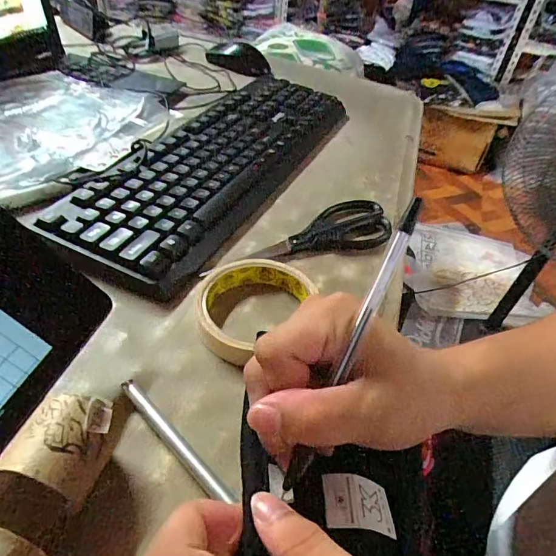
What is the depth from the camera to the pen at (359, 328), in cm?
18.0
